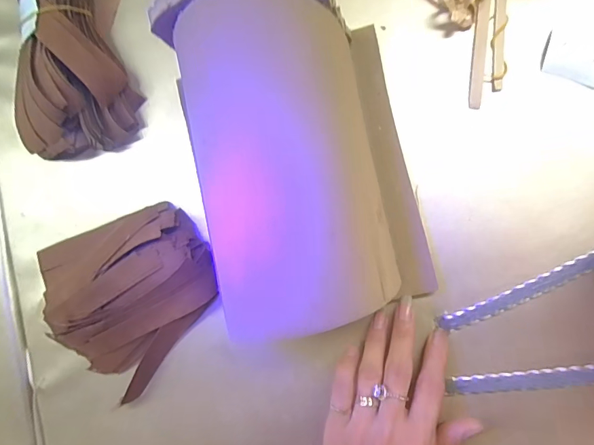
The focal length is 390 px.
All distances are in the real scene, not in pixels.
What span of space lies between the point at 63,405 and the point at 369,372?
0.250m

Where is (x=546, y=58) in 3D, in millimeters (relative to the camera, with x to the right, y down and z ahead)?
(187, -123, 281)

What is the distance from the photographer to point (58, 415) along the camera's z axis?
1.097 ft

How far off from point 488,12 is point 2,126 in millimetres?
422

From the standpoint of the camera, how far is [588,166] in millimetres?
275

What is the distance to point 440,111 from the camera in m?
0.293

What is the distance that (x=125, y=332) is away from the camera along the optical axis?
30.6 cm

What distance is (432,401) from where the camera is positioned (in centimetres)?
25.9

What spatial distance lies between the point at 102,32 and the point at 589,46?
1.259 feet

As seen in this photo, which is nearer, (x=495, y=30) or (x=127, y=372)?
(x=495, y=30)

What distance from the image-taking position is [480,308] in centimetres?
28.3

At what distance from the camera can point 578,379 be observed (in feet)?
0.881

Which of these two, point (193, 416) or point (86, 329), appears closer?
point (86, 329)

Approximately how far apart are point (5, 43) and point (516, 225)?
46.8cm

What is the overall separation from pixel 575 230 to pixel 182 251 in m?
0.284

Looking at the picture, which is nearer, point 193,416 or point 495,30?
point 495,30

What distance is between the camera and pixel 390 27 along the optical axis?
0.301 m

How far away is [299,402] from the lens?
304 mm

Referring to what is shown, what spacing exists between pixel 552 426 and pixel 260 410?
0.208m

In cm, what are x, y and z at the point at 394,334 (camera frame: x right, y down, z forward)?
(6.7, 7.6, 27.3)

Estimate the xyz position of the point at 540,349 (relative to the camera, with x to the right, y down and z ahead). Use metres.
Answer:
(0.176, 0.091, 0.284)
